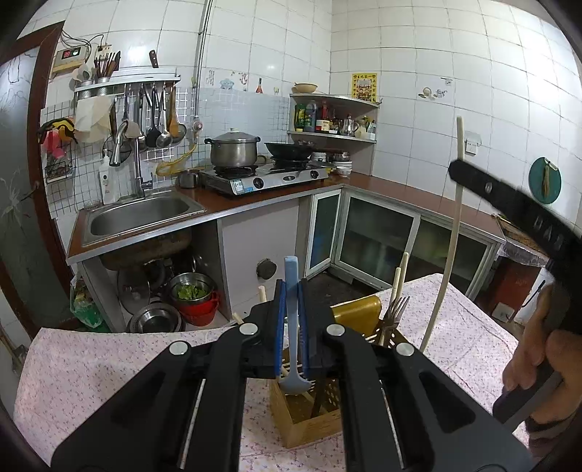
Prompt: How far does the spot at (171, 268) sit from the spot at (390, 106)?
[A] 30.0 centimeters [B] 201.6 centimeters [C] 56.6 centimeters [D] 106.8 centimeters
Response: [B] 201.6 centimeters

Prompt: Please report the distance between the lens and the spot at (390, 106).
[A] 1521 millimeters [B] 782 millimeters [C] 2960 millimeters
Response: [A] 1521 millimeters

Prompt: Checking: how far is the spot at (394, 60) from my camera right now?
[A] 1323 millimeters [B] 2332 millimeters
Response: [A] 1323 millimeters

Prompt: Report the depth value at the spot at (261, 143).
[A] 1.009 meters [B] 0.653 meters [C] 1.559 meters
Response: [C] 1.559 meters

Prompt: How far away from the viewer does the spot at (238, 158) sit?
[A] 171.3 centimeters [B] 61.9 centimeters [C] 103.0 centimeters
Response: [C] 103.0 centimeters

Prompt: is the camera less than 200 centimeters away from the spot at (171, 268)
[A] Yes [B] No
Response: [A] Yes

